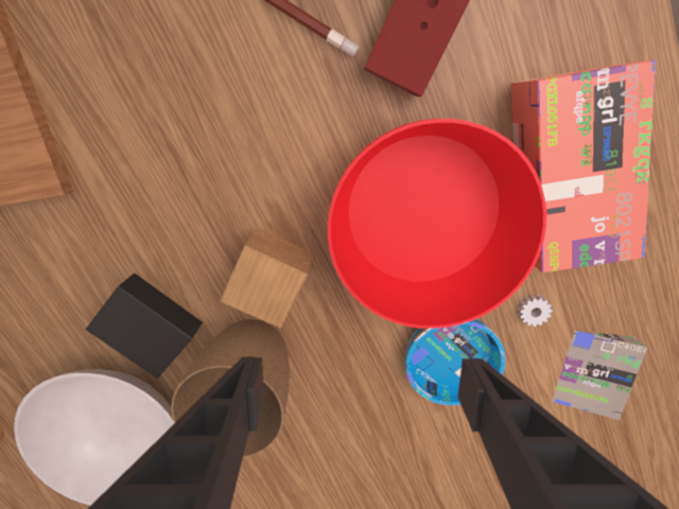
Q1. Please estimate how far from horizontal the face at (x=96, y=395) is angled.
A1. approx. 3 degrees

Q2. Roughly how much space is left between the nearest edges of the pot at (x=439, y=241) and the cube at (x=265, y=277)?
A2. approx. 22 mm

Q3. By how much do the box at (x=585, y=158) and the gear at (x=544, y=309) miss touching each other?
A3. approx. 39 mm

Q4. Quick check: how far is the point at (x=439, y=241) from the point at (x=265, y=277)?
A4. approx. 138 mm

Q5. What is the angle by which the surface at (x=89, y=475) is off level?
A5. approx. 56 degrees

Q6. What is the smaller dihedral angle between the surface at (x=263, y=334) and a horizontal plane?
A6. approx. 81 degrees

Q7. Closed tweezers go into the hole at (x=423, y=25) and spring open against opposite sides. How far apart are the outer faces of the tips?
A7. approx. 5 mm

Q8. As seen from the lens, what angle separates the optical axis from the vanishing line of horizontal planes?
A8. approx. 71 degrees

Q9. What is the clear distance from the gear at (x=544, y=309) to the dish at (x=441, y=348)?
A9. approx. 25 mm

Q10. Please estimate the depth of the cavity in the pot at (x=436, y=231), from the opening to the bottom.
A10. approx. 53 mm

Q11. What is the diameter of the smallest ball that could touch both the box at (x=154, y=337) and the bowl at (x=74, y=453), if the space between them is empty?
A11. approx. 10 mm

